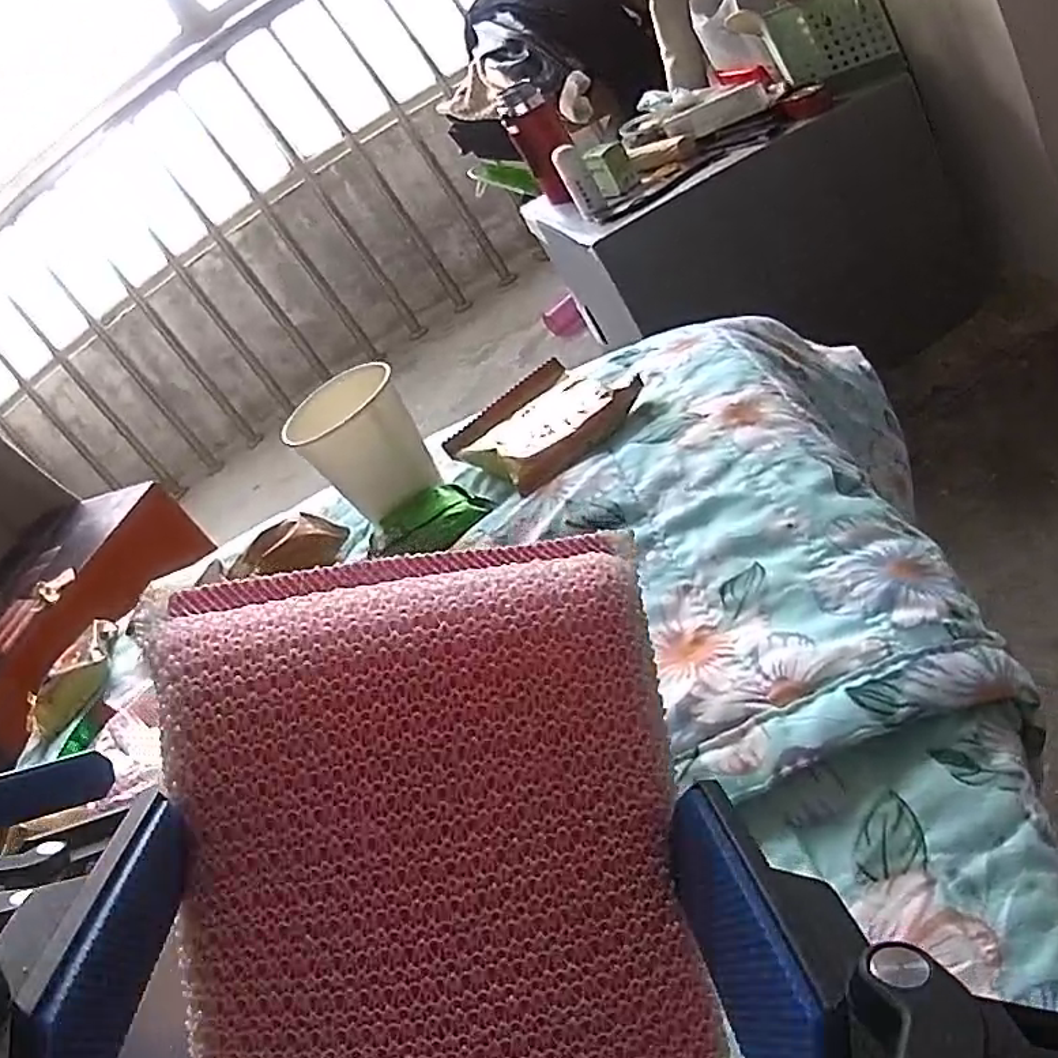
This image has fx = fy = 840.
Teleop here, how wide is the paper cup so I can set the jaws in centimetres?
6.2
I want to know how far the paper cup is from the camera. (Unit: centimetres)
46.2
